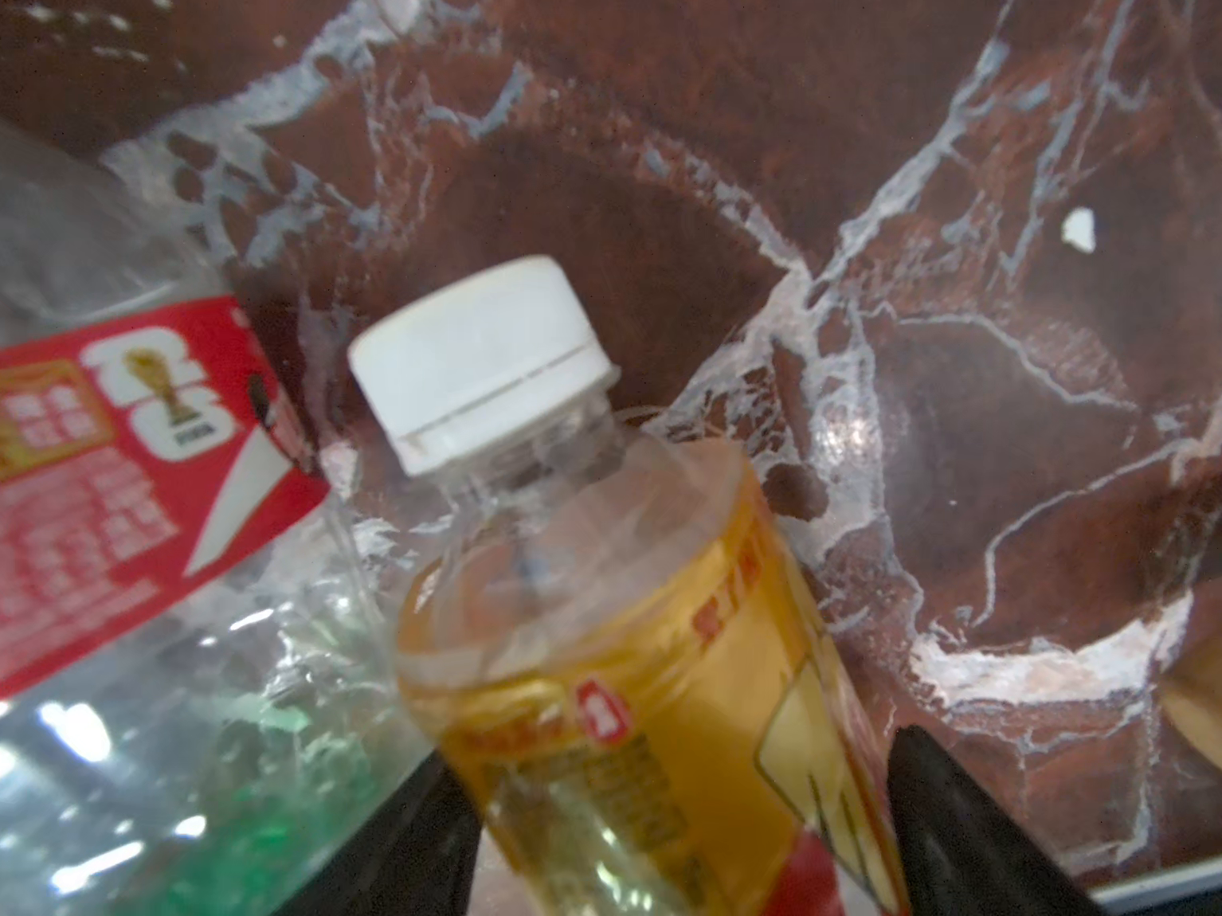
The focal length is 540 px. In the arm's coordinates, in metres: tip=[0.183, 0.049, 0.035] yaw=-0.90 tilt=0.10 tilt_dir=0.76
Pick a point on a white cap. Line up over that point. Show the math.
White cap: at (487, 353)
Where the gripper would land: (677, 630)
Gap right in the image ≈ -0.025 m
Gap up in the image ≈ 0.065 m
Image right, in the arm's axes = (cos(yaw), sin(yaw)) = (cos(-0.90), sin(-0.90)) = (0.622, -0.783)
Image up, in the arm's axes = (-sin(yaw), cos(yaw)) = (0.783, 0.622)
Move = gap right × image right + gap up × image up = -0.025 × (0.622, -0.783) + 0.065 × (0.783, 0.622) = (0.035, 0.060) m
New position = tip + move = (0.183, 0.049) + (0.035, 0.060) = (0.218, 0.109) m
Length of the move = √(0.035² + 0.060²) = 0.069 m
Lined up already (within 0.02 m)? 0.069 ≥ 0.02, so no
